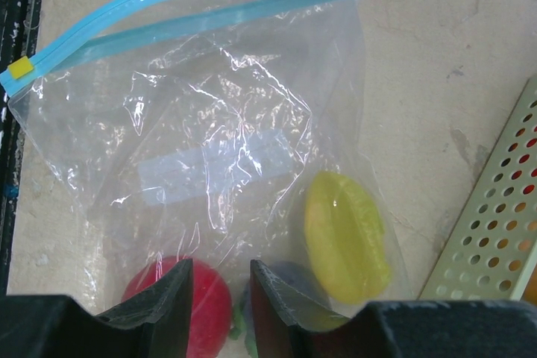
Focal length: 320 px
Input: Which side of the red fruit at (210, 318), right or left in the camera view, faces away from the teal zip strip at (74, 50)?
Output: right
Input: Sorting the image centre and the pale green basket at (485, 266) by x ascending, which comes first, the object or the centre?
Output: the centre
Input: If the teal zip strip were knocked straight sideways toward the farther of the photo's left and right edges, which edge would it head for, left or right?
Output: right
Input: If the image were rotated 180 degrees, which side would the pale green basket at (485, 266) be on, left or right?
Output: left
